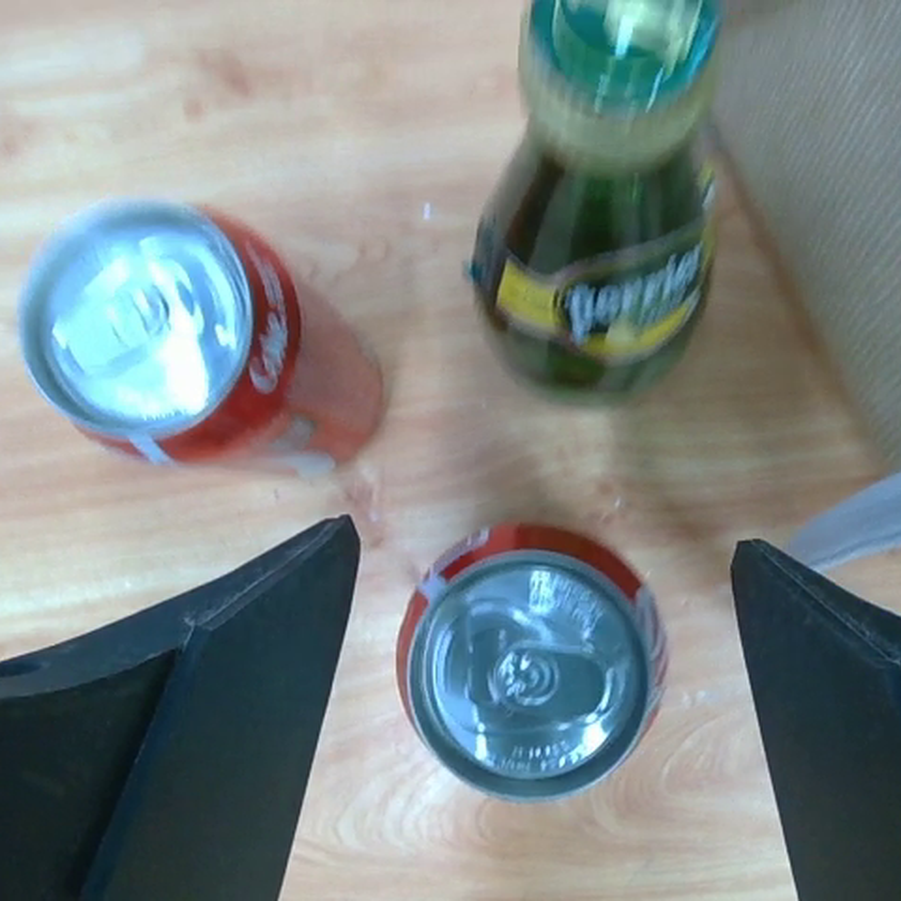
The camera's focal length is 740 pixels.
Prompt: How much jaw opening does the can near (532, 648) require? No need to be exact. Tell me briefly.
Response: Close to 6 cm.

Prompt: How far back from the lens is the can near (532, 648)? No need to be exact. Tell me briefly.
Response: 16 cm, roughly.

